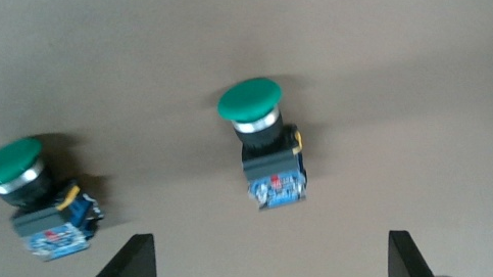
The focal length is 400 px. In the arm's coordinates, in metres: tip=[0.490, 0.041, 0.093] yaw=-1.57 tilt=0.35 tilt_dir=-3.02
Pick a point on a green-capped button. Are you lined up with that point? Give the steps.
Green-capped button: pixel (251, 99)
Spot straight below the gripper: (275, 139)
Offset right in the picture: about -0.012 m
Offset up in the picture: about 0.026 m
Picture right, in the arm's axes = (cos(yaw), sin(yaw)) = (cos(-1.57), sin(-1.57)) = (0.001, -1.000)
Picture up, in the arm's axes = (-sin(yaw), cos(yaw)) = (1.000, 0.001)
Move = offset right * picture right + offset up * picture up = -0.012 * (0.001, -1.000) + 0.026 * (1.000, 0.001) = (0.026, 0.012) m
New position = tip + move = (0.490, 0.041) + (0.026, 0.012) = (0.516, 0.053) m
Length of the move = sqrt(0.026^2 + 0.012^2) = 0.029 m
Lined up (within 0.02 m)? 0.029 >= 0.02, so no
